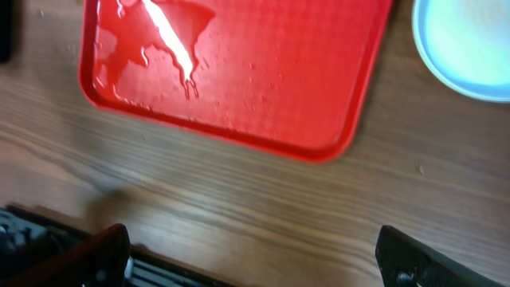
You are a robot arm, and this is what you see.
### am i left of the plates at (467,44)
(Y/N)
Y

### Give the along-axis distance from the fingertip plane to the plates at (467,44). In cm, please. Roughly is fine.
23 centimetres

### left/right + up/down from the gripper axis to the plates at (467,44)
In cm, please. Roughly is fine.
right: 23 centimetres; up: 5 centimetres

